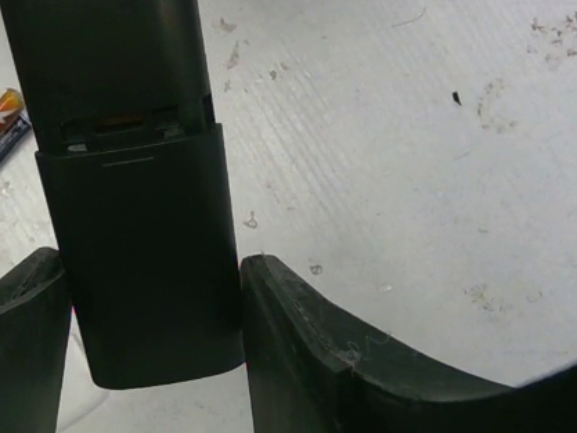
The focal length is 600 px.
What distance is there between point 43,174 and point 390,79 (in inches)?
8.35

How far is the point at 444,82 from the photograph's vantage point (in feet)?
0.979

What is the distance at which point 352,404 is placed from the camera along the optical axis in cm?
6.8

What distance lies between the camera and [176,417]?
283 mm

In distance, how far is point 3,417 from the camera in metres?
0.082

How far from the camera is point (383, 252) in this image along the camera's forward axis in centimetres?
29.4

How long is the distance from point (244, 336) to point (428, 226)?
0.172 m

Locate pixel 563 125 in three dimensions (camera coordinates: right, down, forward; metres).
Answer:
(0.124, -0.042, 0.303)

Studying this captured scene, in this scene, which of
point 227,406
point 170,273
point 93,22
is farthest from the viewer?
point 227,406

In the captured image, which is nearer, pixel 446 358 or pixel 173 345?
pixel 173 345

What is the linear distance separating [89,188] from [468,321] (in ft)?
0.729

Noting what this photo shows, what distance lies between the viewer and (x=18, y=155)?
278 mm

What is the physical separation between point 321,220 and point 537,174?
0.328 ft

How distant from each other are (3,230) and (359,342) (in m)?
0.237

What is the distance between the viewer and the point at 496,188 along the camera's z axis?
0.983 ft

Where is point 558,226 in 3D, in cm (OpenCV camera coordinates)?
(12.0, 0.4, 30.2)

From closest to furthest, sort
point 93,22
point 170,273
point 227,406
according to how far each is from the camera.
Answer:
point 93,22, point 170,273, point 227,406

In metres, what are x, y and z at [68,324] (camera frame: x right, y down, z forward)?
(-0.051, 0.025, 0.133)

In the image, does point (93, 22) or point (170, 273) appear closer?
point (93, 22)

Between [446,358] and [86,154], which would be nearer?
[86,154]

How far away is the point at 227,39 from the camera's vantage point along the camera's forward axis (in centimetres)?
28.9

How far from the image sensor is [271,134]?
0.952 ft

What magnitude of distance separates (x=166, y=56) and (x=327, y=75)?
0.618ft
